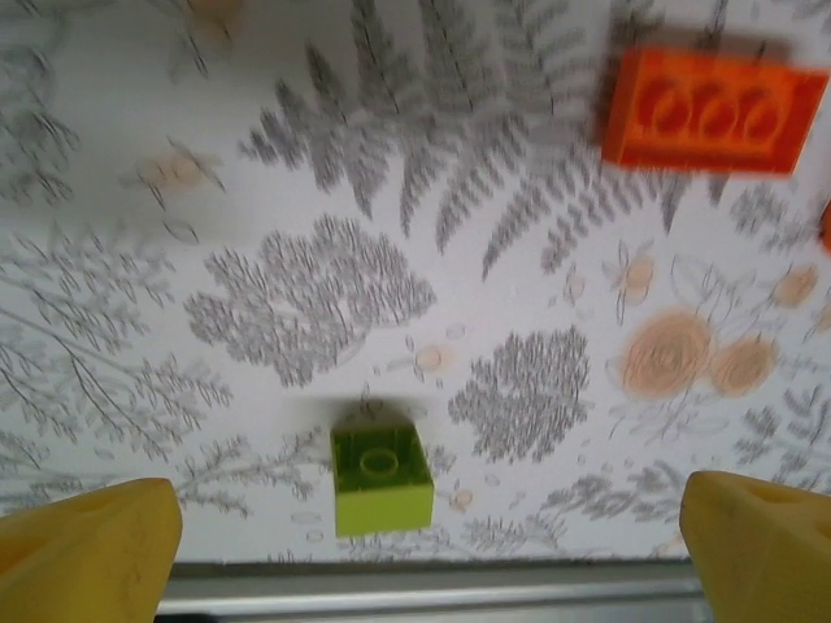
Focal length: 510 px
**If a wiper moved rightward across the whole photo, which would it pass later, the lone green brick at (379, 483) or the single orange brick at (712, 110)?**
the single orange brick

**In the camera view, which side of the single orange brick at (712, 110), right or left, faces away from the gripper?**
right

